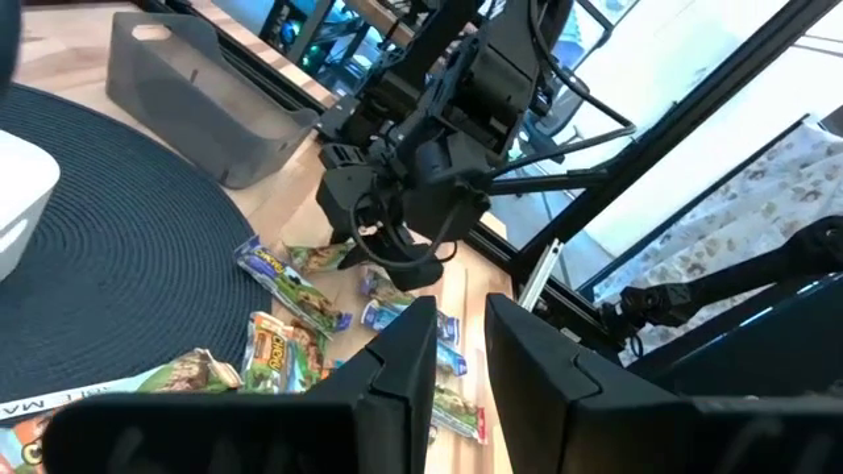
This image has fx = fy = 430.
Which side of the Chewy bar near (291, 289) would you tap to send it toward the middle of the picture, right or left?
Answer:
left
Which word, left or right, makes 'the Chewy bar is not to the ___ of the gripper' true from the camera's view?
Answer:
right
